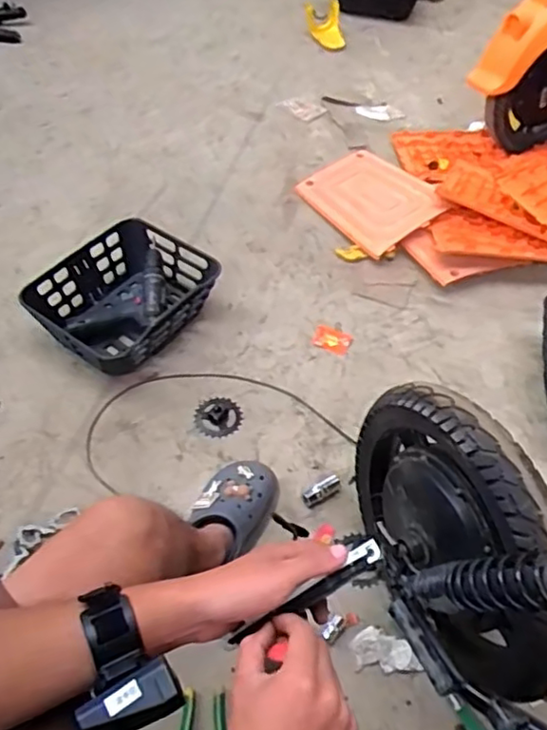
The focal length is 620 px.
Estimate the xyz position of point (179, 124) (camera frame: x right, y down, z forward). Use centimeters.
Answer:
(-25.6, -64.9, 167.3)

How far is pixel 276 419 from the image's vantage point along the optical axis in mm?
1139

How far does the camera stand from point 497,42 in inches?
58.36

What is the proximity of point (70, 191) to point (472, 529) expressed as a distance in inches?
50.03

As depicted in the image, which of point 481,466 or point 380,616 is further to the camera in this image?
point 380,616

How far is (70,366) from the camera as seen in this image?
1211mm

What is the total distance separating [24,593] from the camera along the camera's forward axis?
0.488 metres

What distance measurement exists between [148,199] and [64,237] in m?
0.229

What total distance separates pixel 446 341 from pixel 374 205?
0.407m

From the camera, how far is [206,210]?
1492mm

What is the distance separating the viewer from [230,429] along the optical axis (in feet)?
3.680

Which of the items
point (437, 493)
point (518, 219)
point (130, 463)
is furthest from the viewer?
point (518, 219)

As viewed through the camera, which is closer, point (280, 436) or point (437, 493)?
point (437, 493)

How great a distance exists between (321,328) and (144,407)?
0.392 m

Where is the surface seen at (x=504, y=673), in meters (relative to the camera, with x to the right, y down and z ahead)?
(0.263, 0.350, 0.702)

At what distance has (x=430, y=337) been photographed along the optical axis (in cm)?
128.3

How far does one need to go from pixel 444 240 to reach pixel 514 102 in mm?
441

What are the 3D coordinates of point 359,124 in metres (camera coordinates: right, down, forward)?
(0.245, -0.688, 1.769)

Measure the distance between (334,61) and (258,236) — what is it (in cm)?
93.2

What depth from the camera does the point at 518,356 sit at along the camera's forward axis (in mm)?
1252

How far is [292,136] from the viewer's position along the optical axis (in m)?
1.708

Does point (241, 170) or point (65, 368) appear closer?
point (65, 368)

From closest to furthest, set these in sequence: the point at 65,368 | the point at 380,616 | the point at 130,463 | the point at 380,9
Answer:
the point at 380,616 < the point at 130,463 < the point at 65,368 < the point at 380,9
